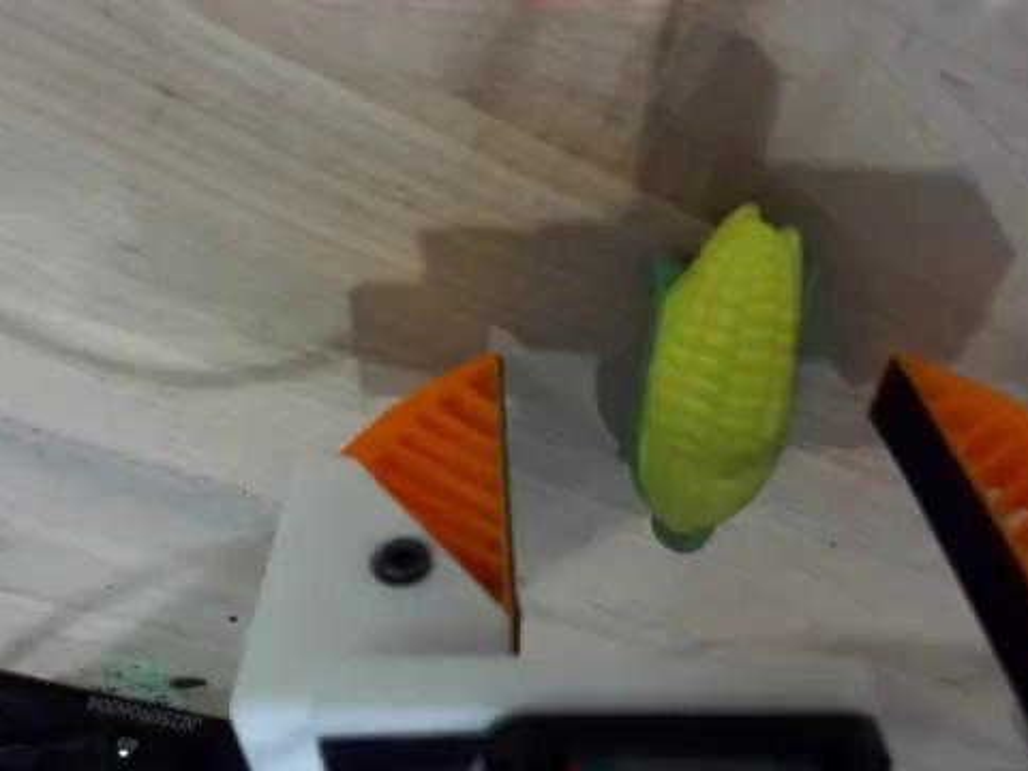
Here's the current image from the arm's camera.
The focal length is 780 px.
Prompt: For a two-finger grasp, how wide is the vegetable near x=720, y=367, in mm? Roughly is fine. Leave out the unit.
Response: 32

